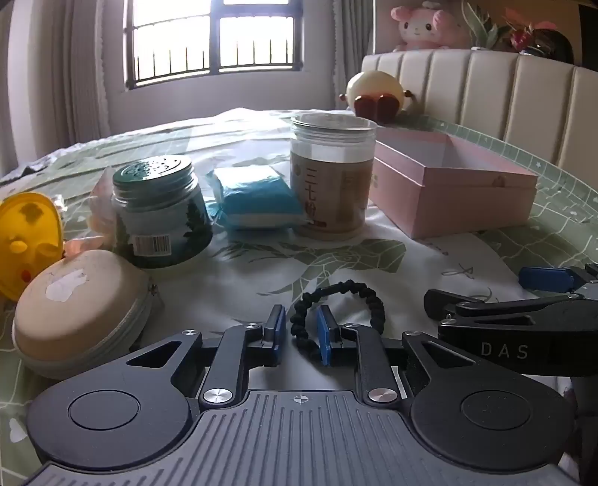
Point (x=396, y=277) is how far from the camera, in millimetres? The camera is 195 mm from point (x=396, y=277).
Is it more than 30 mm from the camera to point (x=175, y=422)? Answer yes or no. yes
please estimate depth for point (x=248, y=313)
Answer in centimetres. I'd say 16.6 cm.
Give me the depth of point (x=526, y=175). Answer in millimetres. It's roughly 234 mm from the lens.
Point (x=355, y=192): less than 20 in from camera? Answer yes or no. yes
